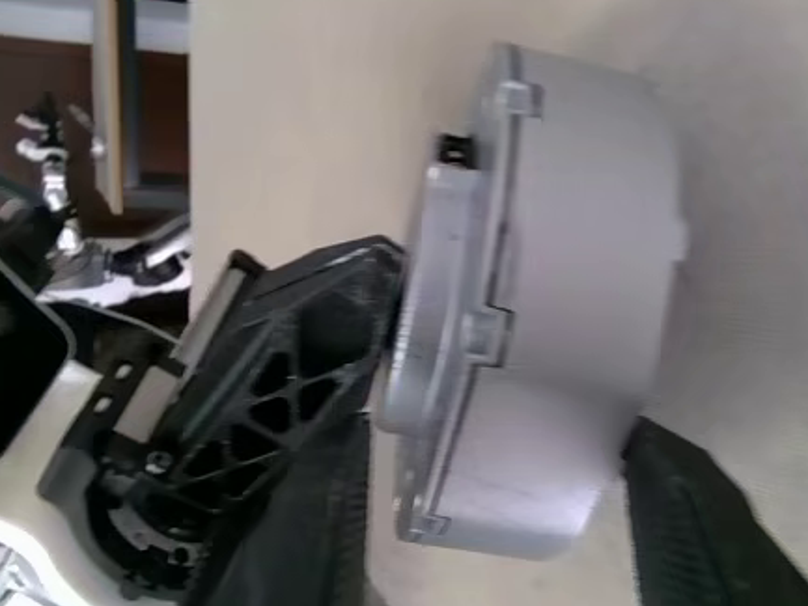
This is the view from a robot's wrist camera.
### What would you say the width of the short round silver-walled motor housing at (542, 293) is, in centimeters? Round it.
3 cm

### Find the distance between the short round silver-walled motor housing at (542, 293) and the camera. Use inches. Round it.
3 in

